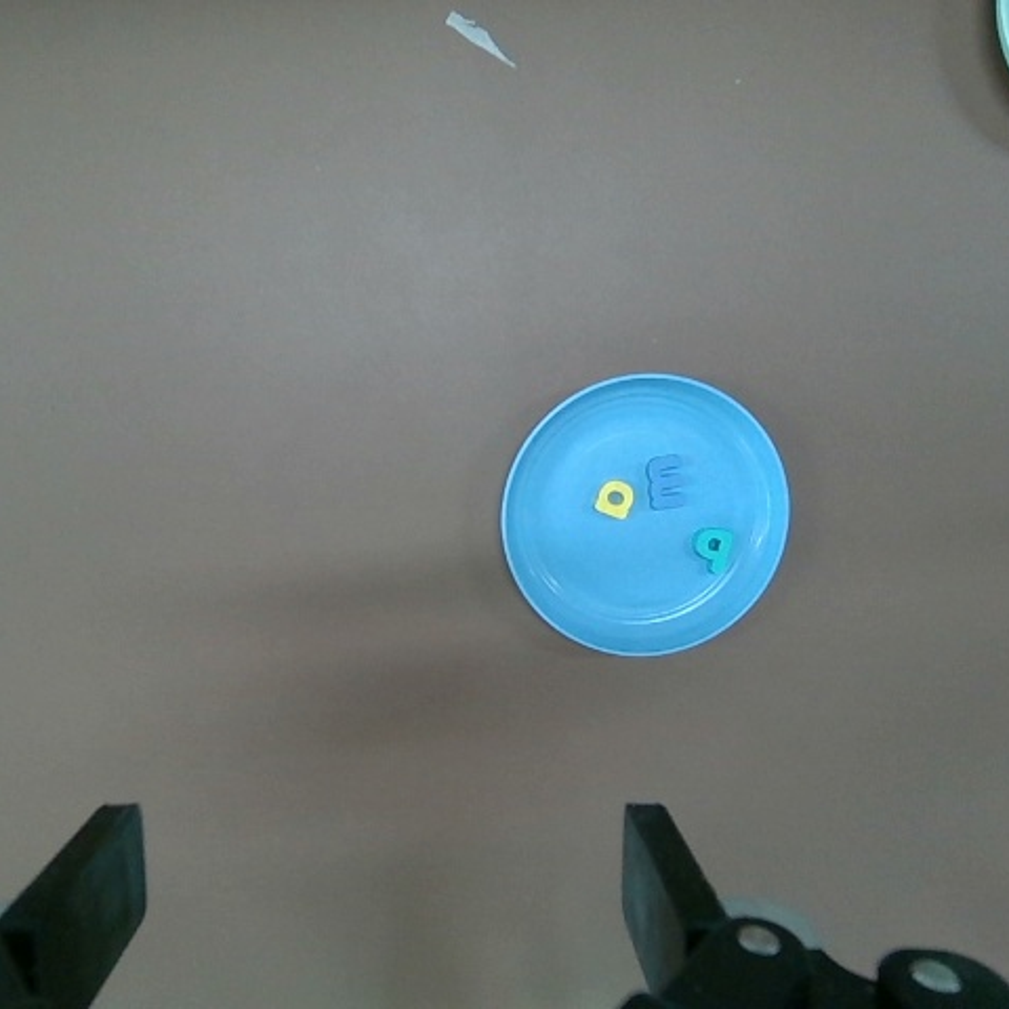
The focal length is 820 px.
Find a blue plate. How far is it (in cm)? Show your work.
Position in the image: (648, 499)
Edges: (503, 515), (787, 515)
Size in the image = 787 - 503 = 284 px
Physical size ≈ 19.4 cm
Depth = focal length * physical size / size in the image = 820 * 19.4 / 284 = 56.0 cm
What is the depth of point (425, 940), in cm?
63.4
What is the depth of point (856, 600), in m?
0.59
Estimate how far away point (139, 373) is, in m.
0.57
